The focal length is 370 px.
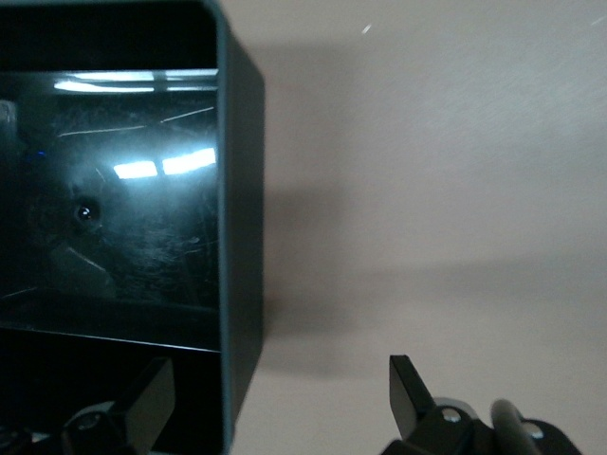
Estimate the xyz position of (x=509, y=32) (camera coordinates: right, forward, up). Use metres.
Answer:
(0.132, 0.235, 0.127)

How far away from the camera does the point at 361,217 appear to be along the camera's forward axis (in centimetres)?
27.2

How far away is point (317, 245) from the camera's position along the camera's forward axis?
28.1 cm

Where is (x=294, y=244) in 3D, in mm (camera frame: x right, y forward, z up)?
(-9, 283, -12)

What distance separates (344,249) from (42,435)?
0.748ft

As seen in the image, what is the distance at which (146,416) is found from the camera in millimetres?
123

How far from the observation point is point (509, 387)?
0.28 meters

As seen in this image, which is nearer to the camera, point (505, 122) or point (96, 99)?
point (505, 122)

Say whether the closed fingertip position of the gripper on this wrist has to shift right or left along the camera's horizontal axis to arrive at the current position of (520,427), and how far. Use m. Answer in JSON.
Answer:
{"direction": "right", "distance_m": 0.067}

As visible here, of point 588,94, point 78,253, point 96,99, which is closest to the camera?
point 588,94

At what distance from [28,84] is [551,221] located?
40.4 cm

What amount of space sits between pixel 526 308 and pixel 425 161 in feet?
0.43

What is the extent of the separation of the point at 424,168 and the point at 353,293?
10.7 cm

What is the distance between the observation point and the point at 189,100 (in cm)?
26.9

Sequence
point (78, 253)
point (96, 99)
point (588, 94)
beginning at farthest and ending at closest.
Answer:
point (78, 253) → point (96, 99) → point (588, 94)

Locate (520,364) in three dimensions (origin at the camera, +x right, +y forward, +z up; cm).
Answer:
(16.1, 27.3, -10.2)

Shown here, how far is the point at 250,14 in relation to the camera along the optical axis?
0.26 metres

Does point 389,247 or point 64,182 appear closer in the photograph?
point 389,247

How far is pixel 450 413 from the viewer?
0.10 meters

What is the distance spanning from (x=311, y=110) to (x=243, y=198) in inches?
3.83

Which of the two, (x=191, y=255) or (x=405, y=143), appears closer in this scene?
(x=405, y=143)

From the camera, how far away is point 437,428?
0.10 m

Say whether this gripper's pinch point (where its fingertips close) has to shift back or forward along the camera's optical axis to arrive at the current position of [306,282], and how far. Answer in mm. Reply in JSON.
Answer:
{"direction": "forward", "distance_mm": 124}

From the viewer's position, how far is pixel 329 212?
0.903 feet

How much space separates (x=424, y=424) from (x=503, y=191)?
0.658 feet

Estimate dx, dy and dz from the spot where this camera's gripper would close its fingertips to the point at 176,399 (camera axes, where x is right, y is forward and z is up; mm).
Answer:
(-77, 84, -57)

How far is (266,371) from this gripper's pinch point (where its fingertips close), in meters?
0.16
